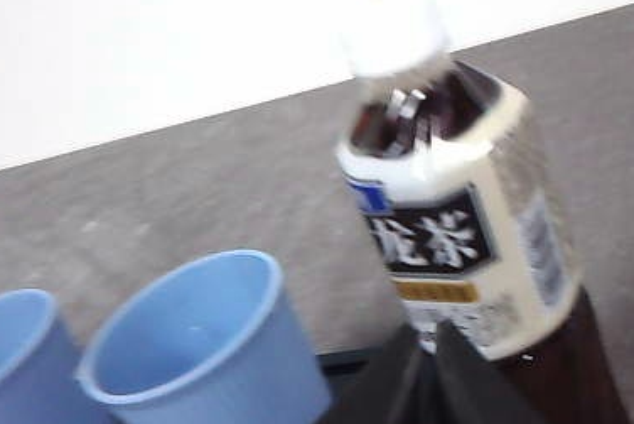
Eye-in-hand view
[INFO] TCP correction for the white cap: 0.9 cm to the left, 3.2 cm up
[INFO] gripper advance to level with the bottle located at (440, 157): 8.9 cm
